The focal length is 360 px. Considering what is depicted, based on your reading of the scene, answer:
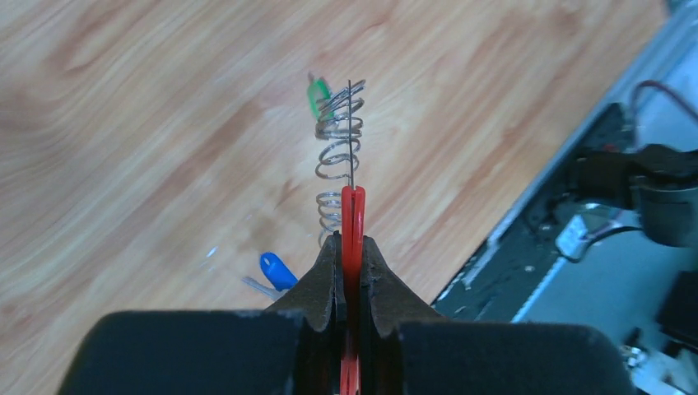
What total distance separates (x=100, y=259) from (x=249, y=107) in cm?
14.9

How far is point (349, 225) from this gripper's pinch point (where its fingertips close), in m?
0.042

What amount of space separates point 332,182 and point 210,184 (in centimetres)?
9.8

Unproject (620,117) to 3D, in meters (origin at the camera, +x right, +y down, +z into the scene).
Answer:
(0.336, -0.106, 0.446)

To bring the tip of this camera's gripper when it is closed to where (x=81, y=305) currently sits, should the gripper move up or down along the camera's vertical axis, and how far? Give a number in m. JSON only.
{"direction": "down", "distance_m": 0.055}

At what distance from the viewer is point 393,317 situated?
73 mm

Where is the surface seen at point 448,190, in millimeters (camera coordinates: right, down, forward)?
(94, -11, 361)

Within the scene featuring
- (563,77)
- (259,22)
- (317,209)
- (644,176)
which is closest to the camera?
(259,22)

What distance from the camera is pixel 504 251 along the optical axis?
0.412m

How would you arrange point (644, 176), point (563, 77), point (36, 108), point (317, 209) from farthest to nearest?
point (563, 77)
point (644, 176)
point (317, 209)
point (36, 108)

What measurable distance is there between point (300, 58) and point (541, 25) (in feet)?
0.878

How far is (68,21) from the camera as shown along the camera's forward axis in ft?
0.692

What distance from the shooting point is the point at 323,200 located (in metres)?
0.305

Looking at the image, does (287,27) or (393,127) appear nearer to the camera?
(287,27)

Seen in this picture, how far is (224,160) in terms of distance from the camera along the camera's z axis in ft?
0.867

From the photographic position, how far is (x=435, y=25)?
317 millimetres

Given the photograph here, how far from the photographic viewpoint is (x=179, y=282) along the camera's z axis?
26.8 centimetres

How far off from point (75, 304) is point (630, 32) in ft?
2.069

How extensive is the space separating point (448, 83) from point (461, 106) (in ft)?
0.089

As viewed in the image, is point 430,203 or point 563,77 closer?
point 430,203

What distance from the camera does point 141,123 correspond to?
0.778 ft

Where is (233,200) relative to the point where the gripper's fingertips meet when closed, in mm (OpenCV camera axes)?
(-92, -18, 123)

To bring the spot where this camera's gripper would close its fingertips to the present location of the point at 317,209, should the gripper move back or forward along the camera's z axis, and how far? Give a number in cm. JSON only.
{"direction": "forward", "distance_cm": 15.4}

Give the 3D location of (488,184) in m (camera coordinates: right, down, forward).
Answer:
(0.144, -0.018, 0.383)

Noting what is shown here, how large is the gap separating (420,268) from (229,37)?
0.268 metres

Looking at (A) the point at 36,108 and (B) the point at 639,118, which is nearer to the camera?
(A) the point at 36,108

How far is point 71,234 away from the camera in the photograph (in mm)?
233
